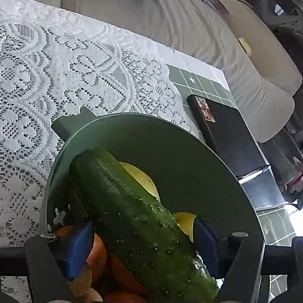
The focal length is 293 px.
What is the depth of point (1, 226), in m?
0.194
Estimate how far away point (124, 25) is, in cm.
52.1
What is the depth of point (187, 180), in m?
0.269
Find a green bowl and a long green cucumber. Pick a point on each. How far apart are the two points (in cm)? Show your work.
Green bowl: pixel (164, 142), depth: about 25.0 cm
Long green cucumber: pixel (141, 224), depth: about 13.8 cm
Gap across the image: about 4.7 cm
Depth gap = 25.0 - 13.8 = 11.2 cm
Total distance = sqrt(gap across the image^2 + depth gap^2) = sqrt(4.7^2 + 11.2^2) = 12.1 cm
